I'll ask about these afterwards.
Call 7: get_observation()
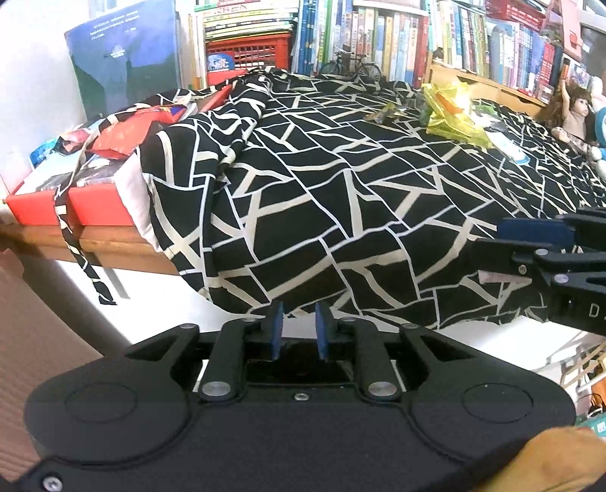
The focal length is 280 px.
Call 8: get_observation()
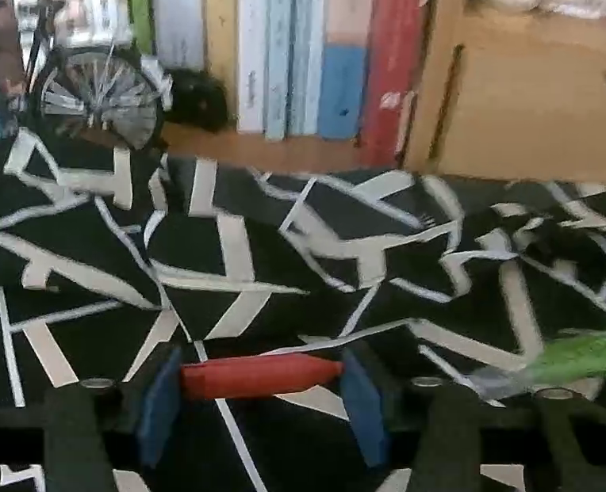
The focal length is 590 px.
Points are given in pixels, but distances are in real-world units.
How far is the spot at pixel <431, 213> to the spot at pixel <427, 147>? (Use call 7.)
about 159 millimetres
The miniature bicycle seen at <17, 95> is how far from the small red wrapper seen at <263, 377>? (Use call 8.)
about 226 millimetres
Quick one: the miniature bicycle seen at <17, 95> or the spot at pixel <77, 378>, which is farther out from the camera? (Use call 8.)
the miniature bicycle seen at <17, 95>
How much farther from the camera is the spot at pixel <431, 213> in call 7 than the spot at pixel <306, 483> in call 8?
92 millimetres
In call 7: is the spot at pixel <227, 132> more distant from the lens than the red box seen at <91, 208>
yes
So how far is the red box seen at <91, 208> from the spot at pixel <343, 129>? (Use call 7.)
about 364 millimetres
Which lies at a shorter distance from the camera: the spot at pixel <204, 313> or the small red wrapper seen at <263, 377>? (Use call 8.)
the small red wrapper seen at <263, 377>
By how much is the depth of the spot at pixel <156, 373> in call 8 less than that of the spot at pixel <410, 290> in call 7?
144 millimetres
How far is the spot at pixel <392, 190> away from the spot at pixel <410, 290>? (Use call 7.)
about 111 millimetres
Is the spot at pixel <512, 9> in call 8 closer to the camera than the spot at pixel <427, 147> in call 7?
yes
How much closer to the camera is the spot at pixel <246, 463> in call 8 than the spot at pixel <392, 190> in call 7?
115 millimetres
